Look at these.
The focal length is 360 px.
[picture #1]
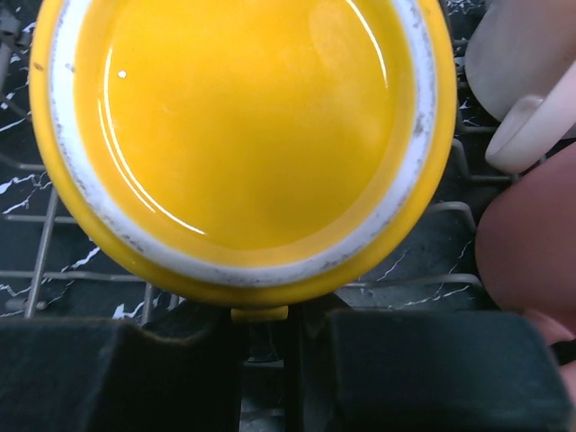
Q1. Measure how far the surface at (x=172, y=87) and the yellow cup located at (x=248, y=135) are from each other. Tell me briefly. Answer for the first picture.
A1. I'd say 2.0 centimeters.

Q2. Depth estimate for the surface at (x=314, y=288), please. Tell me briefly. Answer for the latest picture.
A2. That's 7.7 centimeters.

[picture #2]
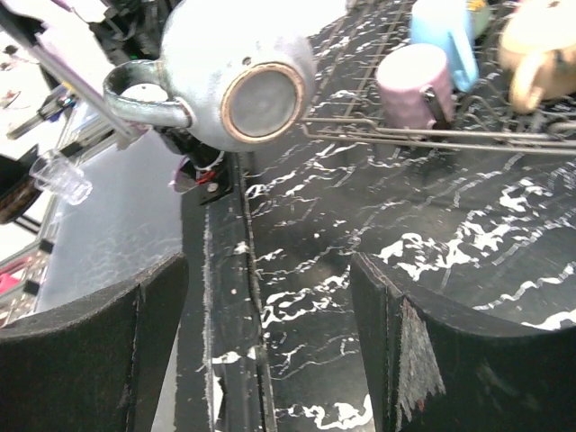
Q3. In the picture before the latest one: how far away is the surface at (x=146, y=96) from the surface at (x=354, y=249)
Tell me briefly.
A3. They're about 5.7 centimeters apart.

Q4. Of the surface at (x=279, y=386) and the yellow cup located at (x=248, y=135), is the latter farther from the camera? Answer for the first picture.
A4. no

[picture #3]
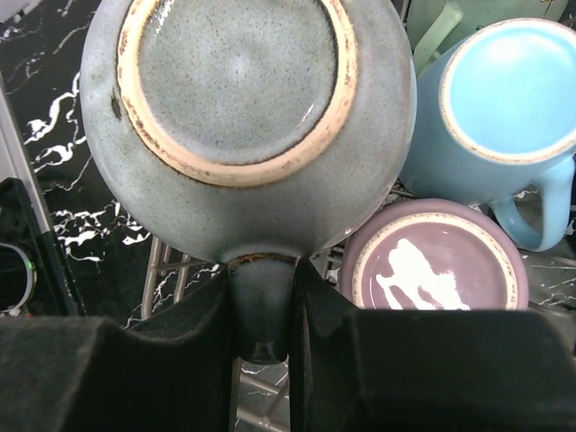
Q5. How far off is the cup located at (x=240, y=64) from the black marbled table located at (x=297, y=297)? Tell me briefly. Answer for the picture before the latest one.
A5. About 30.8 centimeters.

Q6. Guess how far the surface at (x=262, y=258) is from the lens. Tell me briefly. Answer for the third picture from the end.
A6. Approximately 7.6 centimeters.

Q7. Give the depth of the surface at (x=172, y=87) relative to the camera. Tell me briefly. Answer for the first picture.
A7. Maybe 8.0 centimeters.

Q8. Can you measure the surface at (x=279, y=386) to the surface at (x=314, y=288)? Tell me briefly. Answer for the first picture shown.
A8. Close to 10.8 centimeters.

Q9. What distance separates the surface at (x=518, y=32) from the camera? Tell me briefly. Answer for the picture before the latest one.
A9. That's 38.1 centimeters.

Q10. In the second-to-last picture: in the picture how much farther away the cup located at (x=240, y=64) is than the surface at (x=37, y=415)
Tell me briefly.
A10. 13.2 centimeters farther.

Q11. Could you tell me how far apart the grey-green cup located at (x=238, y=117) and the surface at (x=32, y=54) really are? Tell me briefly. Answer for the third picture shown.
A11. Roughly 41.3 centimeters in a straight line.

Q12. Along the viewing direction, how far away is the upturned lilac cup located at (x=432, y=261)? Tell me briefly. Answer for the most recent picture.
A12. About 15.8 centimeters from the camera.

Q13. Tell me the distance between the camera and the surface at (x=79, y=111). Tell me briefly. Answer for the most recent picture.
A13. Depth: 34.4 centimeters.

